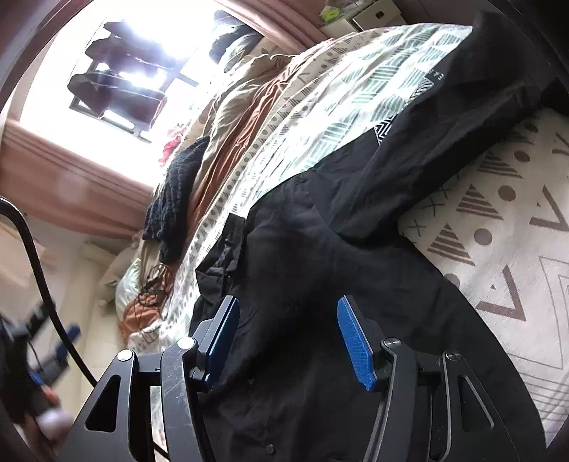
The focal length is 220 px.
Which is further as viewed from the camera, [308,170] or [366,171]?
[308,170]

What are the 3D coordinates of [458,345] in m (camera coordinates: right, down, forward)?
(0.115, 0.067, 0.101)

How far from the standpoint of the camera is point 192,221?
0.731 m

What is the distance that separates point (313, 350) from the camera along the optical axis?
19.6cm

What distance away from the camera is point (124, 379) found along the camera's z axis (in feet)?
0.160

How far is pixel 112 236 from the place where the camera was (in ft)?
4.329

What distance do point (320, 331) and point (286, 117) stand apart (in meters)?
0.477

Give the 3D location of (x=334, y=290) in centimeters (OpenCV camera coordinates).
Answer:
(4.3, 4.2, 19.4)

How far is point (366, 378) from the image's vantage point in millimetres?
68

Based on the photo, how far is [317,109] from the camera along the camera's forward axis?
0.383 meters

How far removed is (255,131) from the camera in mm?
586

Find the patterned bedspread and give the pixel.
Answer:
(498, 249)

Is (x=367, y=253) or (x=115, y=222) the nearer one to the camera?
(x=367, y=253)

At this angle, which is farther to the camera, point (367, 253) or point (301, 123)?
point (301, 123)

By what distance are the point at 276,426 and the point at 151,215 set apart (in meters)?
1.107

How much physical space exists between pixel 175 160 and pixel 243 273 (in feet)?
2.530

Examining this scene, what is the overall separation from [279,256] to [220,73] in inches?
68.99

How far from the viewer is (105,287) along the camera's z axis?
3.316 feet
